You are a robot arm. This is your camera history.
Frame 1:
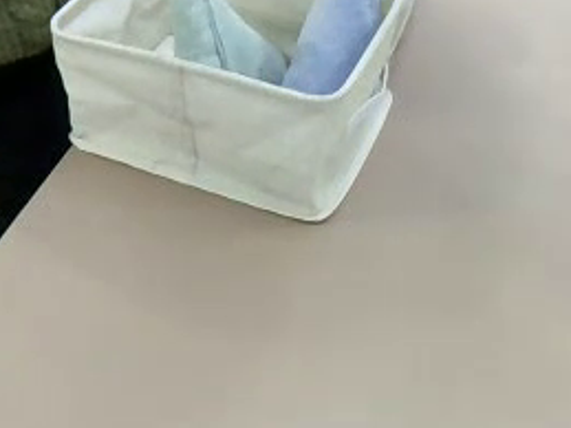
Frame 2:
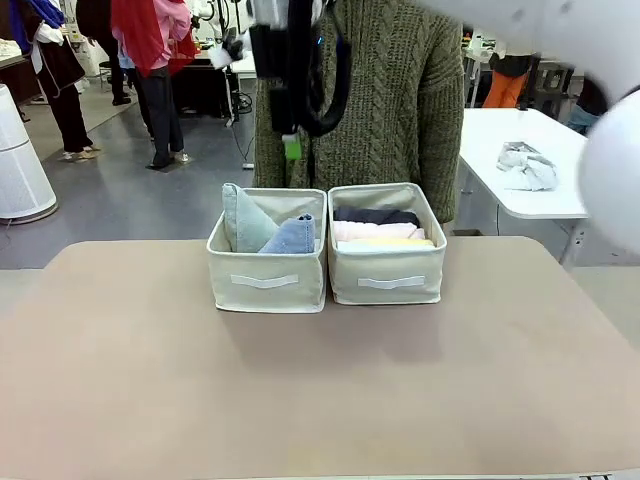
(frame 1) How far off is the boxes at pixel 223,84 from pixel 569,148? It's about 397 millimeters.
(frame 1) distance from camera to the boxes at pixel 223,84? About 657 millimeters.
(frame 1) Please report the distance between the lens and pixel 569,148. I'd say 829 millimeters.
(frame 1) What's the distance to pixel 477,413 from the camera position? I'd estimate 608 millimeters.
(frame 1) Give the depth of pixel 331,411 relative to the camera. 602 millimeters or so.
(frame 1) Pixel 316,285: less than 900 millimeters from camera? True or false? true
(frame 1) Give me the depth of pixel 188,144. It's 723 millimeters away.
